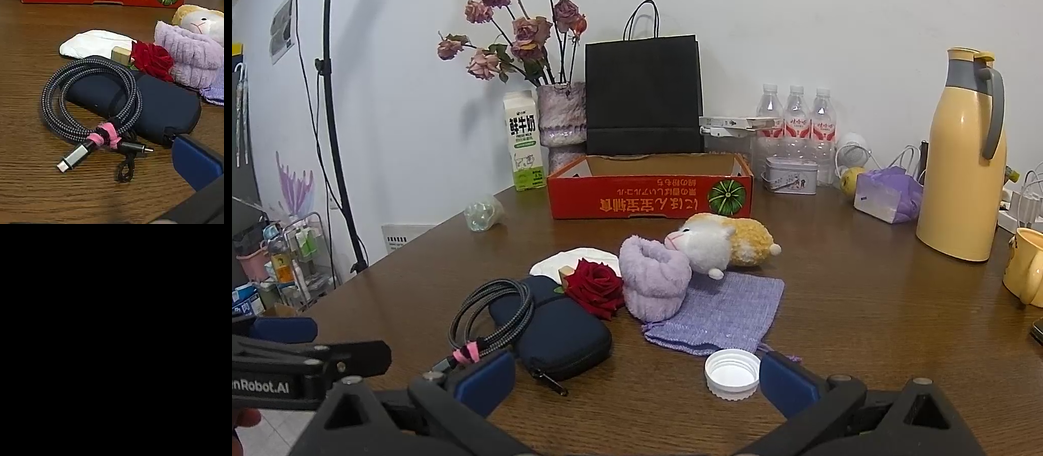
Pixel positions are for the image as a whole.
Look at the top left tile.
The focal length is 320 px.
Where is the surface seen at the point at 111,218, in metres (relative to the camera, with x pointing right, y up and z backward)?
(0.001, -0.077, -0.219)

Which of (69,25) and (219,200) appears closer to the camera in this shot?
(219,200)

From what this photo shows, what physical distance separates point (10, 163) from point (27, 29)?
0.871 ft

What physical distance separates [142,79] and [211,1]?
0.500m

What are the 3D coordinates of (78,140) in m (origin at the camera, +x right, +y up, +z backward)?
(-0.028, -0.024, -0.262)

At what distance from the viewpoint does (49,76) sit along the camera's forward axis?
0.354 m

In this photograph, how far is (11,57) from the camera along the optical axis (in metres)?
0.377

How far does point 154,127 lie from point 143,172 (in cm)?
4.2

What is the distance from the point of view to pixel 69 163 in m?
0.243

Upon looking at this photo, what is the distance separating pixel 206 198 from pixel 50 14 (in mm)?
482

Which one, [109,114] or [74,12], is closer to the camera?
[109,114]

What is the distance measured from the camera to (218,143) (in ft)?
0.975

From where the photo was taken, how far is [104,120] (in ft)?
0.998

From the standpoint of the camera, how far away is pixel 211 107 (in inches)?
13.49

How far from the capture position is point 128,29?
49.3 centimetres

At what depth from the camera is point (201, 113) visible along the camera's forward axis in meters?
0.334

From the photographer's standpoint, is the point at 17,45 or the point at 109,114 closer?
the point at 109,114
